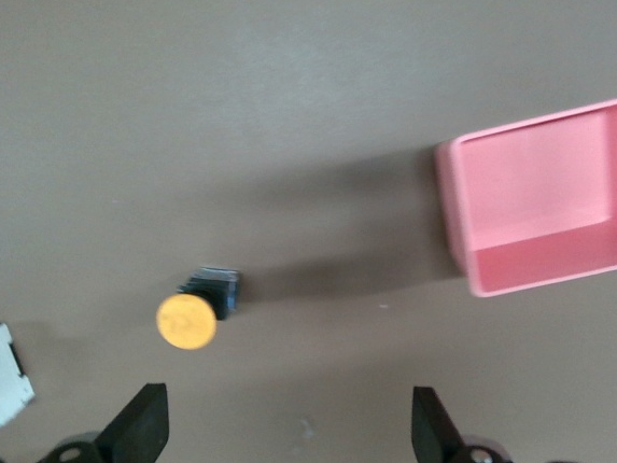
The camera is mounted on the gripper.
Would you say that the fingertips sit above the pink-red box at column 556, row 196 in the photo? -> No.
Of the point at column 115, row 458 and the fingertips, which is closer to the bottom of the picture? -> The point at column 115, row 458 is nearer the bottom of the picture than the fingertips.
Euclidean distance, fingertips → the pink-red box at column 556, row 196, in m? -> 0.279 meters in a straight line.
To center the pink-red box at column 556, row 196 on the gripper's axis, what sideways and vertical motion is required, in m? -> Move the gripper 0.201 meters right and 0.079 meters up.
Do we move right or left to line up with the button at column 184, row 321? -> Left, I think.
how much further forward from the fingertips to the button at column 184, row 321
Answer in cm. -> 11.5 centimeters more.
